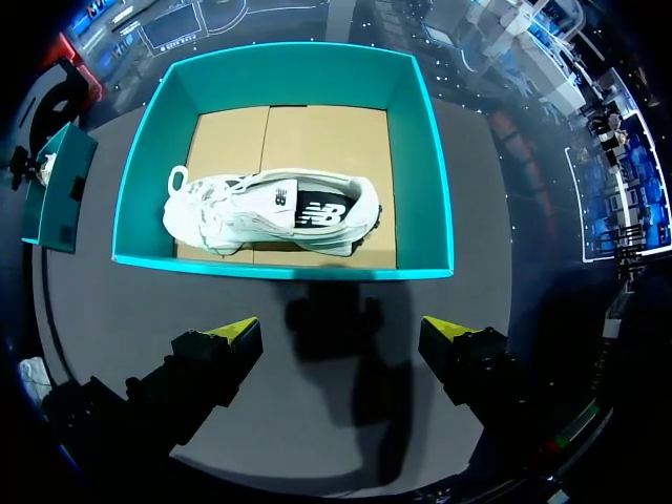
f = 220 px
In this image, the depth of the spot at 208,294 is roughly 11.4 in.
In camera coordinates, the spot at 437,187 has a depth of 8.3 in.
Measured point to point, the spot at 339,417 and the spot at 437,187 are 14.7 in apart.
